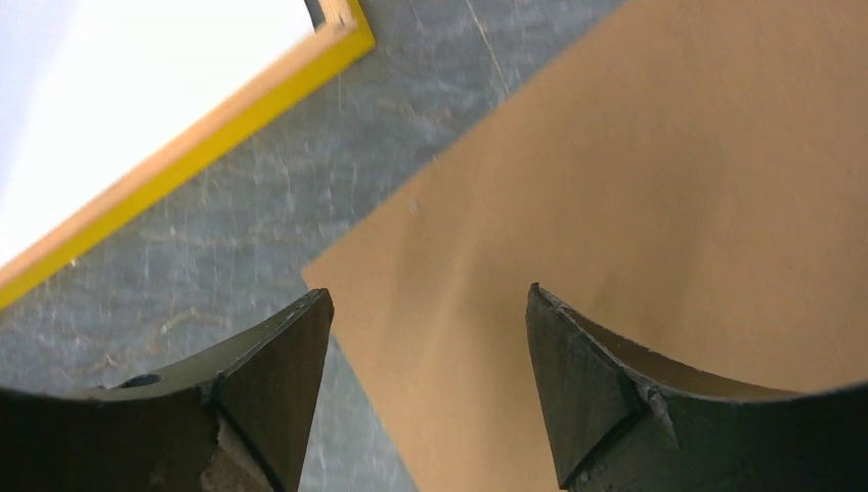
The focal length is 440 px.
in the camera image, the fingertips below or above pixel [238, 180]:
below
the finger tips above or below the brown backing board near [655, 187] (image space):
below
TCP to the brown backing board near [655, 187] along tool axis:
55mm
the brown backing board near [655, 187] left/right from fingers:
95mm right
